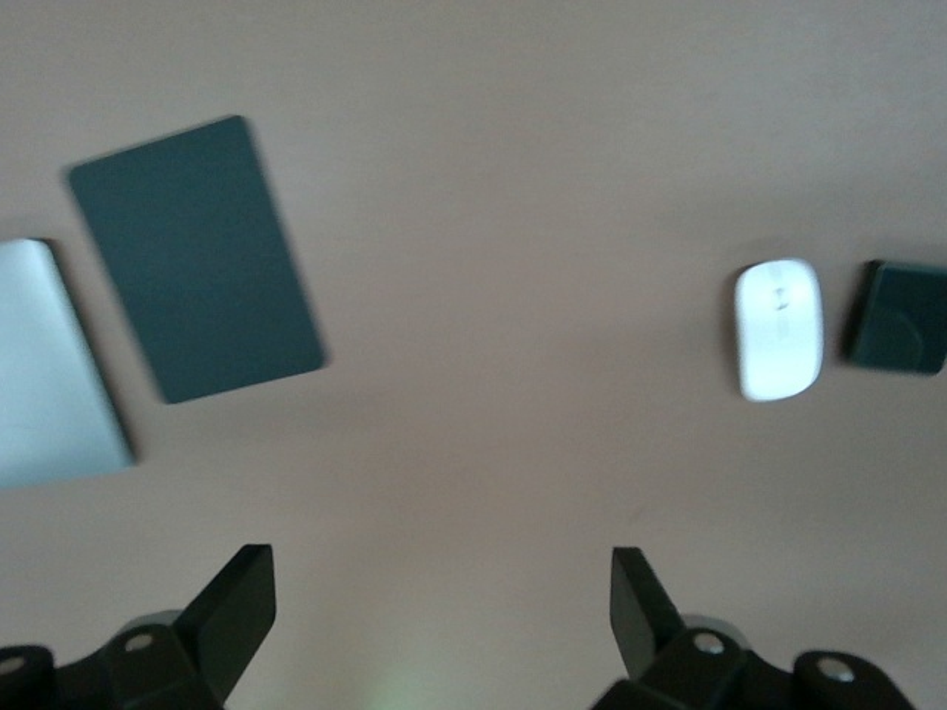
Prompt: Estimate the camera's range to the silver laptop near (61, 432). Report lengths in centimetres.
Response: I'd estimate 51.1 cm.

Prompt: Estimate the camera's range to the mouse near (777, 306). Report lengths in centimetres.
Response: I'd estimate 42.7 cm.

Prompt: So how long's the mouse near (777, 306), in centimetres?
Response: Approximately 10.9 cm.

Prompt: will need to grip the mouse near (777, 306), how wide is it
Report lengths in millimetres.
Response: roughly 61 mm

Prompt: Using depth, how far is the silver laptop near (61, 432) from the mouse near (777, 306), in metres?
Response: 0.614 m or so.

